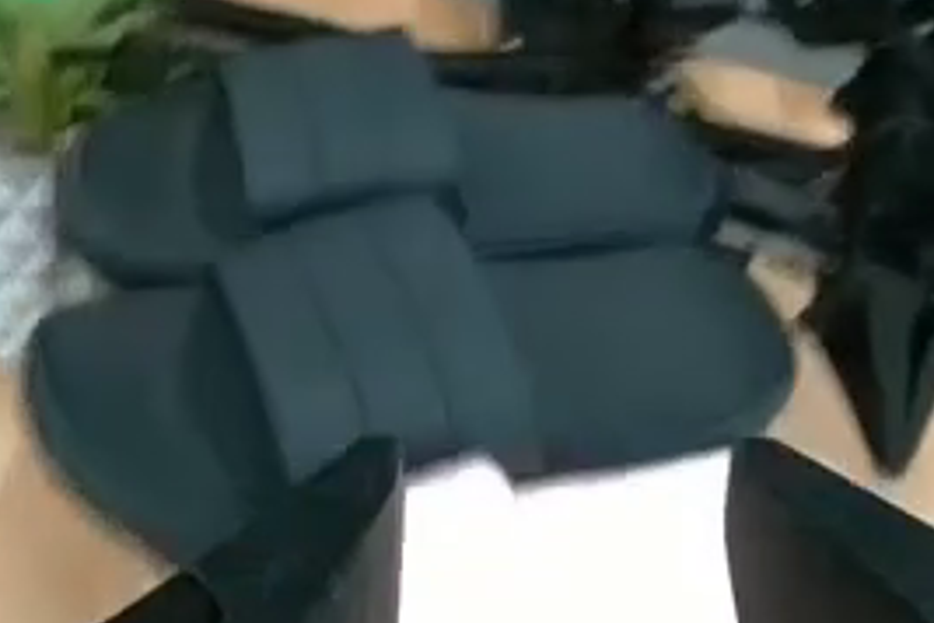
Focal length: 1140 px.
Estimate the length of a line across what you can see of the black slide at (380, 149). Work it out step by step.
Physical span ≈ 23.0 cm
Edge pixels: (60, 174), (681, 127)
Span in the image = √((681 − 60)² + (174 − 127)²) = 623 px
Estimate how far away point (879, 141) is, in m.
0.48
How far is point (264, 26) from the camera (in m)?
0.75
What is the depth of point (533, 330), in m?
0.35
